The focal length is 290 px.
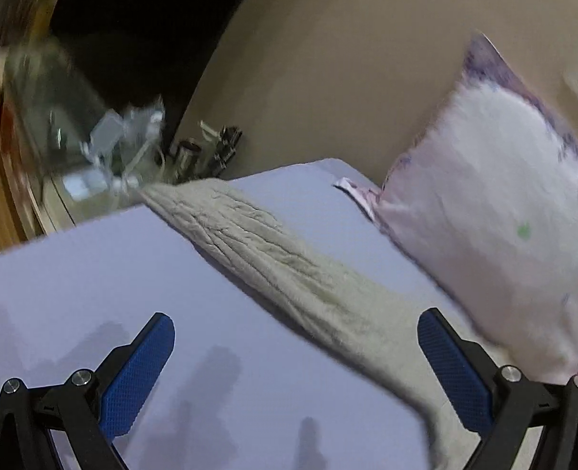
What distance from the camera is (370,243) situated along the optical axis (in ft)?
1.042

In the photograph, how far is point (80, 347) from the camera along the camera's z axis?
105mm

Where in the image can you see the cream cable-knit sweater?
(293, 272)

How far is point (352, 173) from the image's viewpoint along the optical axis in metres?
0.475

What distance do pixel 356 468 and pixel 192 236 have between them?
182 mm

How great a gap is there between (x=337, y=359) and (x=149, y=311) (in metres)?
0.122

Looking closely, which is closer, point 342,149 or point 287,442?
point 287,442

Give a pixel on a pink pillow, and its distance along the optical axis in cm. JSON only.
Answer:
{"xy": [522, 229], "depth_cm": 27.0}

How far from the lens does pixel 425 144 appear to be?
1.153 ft

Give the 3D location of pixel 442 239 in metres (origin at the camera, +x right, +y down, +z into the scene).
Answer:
(0.181, 0.005, 0.317)

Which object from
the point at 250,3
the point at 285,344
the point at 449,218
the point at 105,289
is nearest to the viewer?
the point at 105,289

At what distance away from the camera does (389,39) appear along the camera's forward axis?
1.364 ft

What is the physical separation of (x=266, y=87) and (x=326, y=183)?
0.319 meters

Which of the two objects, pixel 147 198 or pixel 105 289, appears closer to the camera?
pixel 105 289

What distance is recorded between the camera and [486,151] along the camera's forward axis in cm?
29.9

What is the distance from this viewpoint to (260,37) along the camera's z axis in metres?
0.525

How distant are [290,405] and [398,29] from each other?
55.3cm

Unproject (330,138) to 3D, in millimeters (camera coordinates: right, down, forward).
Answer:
(79, -182, 539)

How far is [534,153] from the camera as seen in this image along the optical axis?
0.269 metres

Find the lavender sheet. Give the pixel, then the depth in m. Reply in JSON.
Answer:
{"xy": [116, 282], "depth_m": 0.143}
